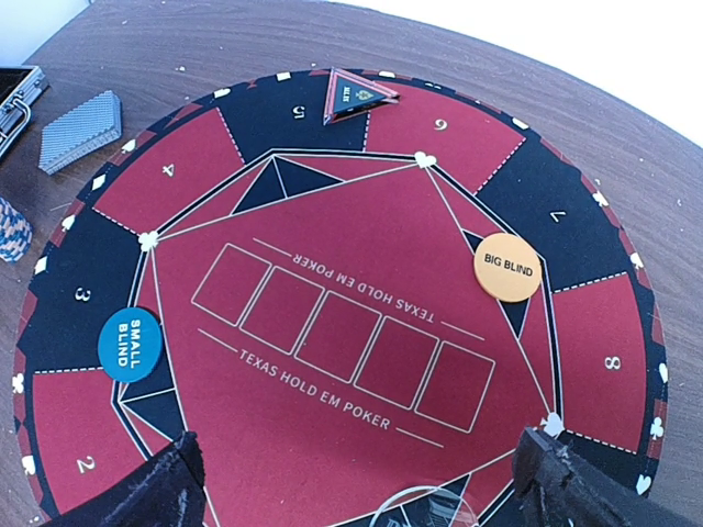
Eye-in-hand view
How far is the blue disc beyond where the jaws currently end, along the gripper axis?
A) 9.9 centimetres
B) 2.5 centimetres
C) 1.2 centimetres
D) 5.0 centimetres
A

Is the gripper currently to the right of the blue disc, so that it must move left?
A) Yes
B) No
A

